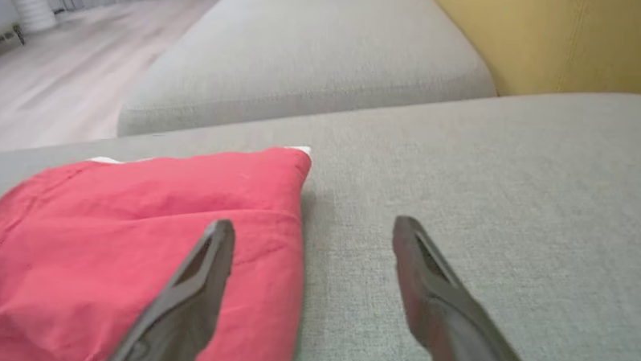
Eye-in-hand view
For this image, determine the depth of the surface at x=83, y=3. Measure in cm.

348.5

What's the front-to-back distance from the surface at x=247, y=80 to the surface at x=57, y=20, relative to the camera? Measure in cm.

243.8

Depth of the surface at x=563, y=77 from the viewer? Measure in cm.

50.2

Estimate the camera's range to the surface at x=207, y=71. Measure in cm.

58.7

Depth order question: does the surface at x=51, y=99 come after the surface at x=183, y=210 going away from the camera?

yes

